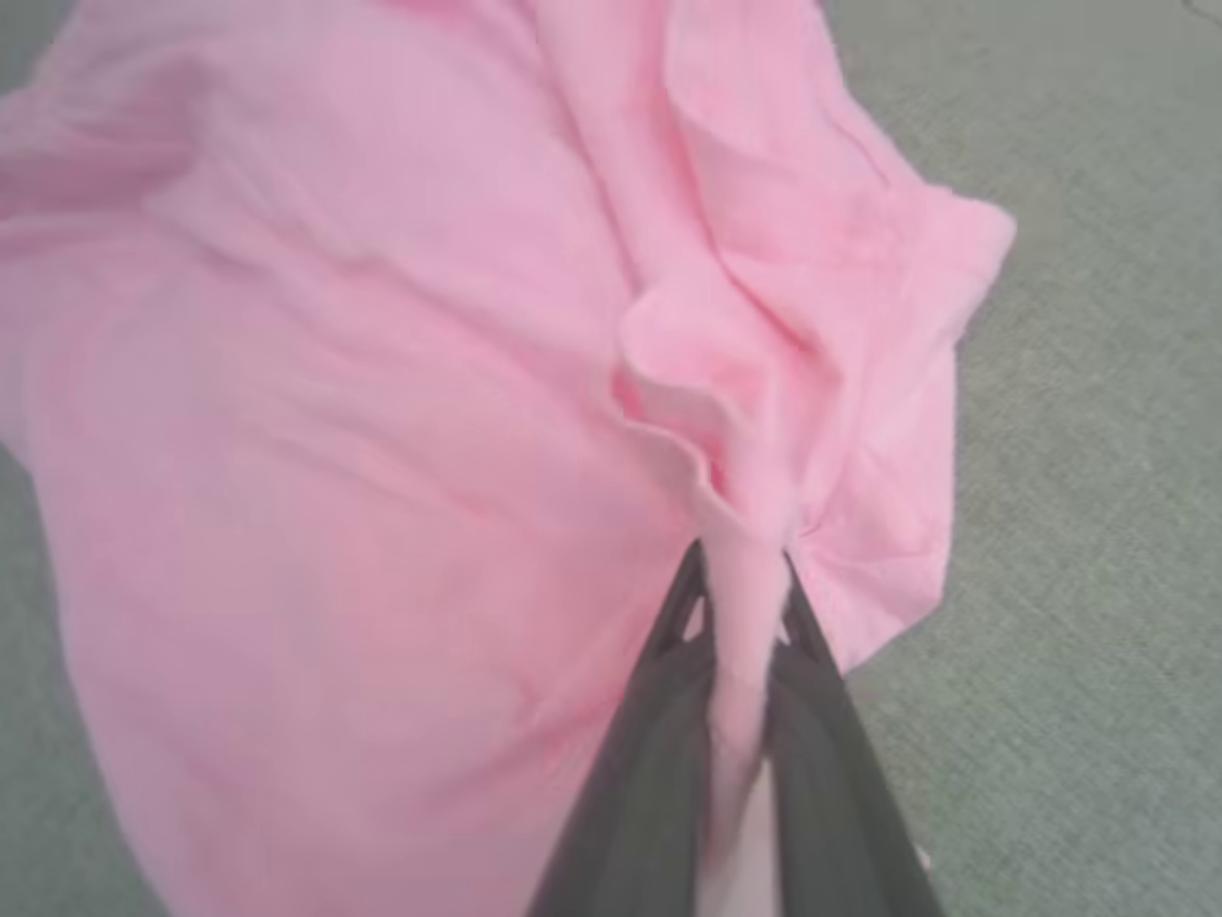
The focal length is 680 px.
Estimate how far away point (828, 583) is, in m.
0.136
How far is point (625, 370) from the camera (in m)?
0.141
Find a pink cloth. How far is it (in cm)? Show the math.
Location: (433, 299)
Edges: (58, 595), (942, 190)
Apparent size = sqrt((942 - 58)^2 + (595 - 190)^2) = 972 px
Physical size ≈ 20.9 cm
Distance = focal length * physical size / apparent size = 680 * 20.9 / 972 = 14.6 cm
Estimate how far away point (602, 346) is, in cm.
14.6
